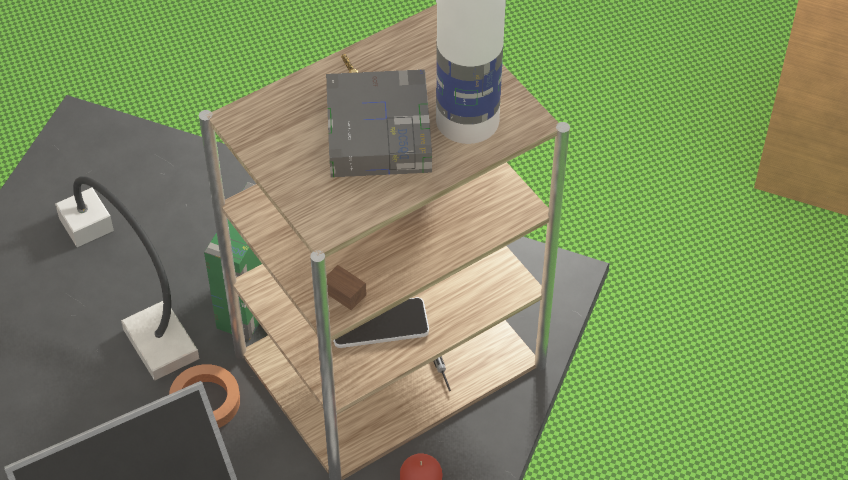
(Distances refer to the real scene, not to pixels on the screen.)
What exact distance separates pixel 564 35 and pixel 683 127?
1.381 ft

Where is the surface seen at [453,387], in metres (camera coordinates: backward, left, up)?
(-2.866, -0.048, -0.241)

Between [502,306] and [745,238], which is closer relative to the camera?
[502,306]

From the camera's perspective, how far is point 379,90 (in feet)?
7.921

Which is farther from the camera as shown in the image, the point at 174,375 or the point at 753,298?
the point at 753,298

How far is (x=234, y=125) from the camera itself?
95.75 inches

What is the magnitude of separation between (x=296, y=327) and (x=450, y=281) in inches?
9.97

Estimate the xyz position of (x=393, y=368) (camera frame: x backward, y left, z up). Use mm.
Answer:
(-2655, 46, -194)

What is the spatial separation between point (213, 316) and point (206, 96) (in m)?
1.541

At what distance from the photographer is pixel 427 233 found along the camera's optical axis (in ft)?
8.414

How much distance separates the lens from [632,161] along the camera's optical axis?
4286 millimetres

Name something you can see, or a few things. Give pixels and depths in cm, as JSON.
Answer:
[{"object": "phone", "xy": [390, 326], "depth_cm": 269.2}]

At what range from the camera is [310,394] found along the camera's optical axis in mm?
2858

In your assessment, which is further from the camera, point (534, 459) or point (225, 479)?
point (534, 459)

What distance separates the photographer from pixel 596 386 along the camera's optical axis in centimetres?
389.2

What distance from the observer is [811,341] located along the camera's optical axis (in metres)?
3.965

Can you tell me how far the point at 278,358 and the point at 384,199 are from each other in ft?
2.069

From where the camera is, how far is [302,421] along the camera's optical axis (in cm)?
282.7
